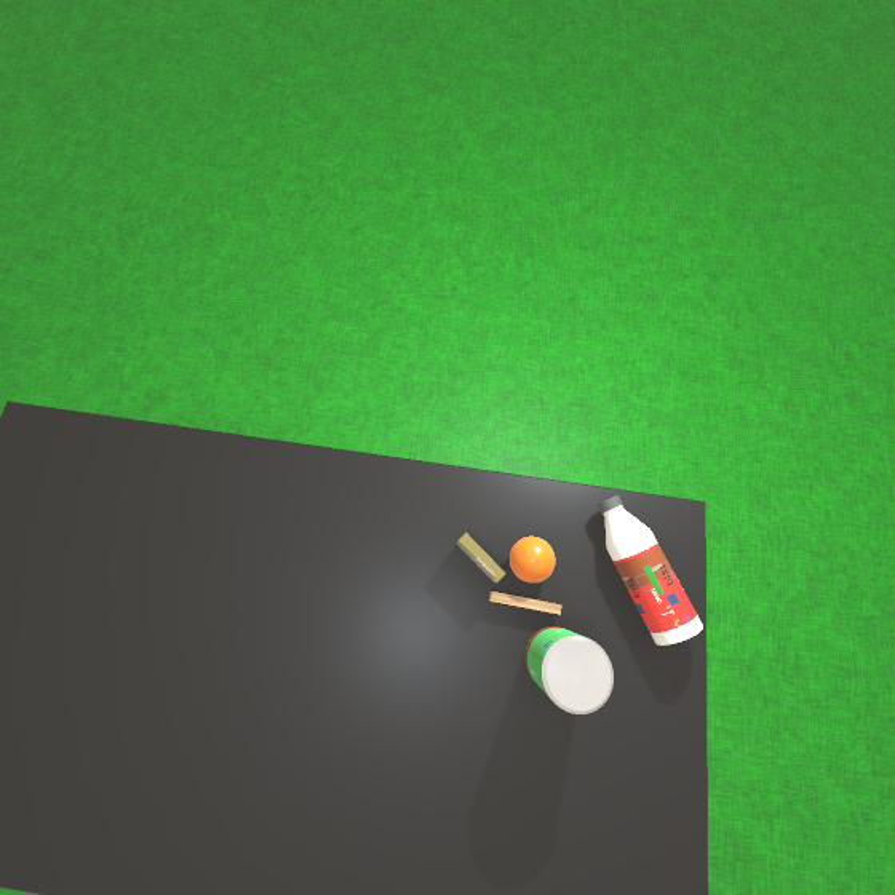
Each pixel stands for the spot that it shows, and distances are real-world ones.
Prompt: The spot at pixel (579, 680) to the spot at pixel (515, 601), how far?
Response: 4.9 inches

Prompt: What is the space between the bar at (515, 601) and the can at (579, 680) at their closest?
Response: 0.6 inches

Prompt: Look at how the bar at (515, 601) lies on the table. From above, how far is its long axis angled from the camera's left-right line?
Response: 11 degrees

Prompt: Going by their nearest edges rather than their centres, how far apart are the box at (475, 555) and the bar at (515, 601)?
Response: 0.5 inches

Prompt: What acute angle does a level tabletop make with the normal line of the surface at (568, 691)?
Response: 90 degrees

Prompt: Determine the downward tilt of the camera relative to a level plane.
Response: 74 degrees

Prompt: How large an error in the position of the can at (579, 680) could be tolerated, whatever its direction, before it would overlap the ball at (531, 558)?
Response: 2.2 inches

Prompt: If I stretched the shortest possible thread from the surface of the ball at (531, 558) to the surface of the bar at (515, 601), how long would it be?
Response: 0.8 inches

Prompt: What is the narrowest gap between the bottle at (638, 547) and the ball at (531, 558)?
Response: 2.7 inches

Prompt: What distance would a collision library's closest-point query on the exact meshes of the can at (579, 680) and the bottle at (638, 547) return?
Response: 3.1 inches

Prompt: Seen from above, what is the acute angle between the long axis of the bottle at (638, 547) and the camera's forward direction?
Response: 25 degrees

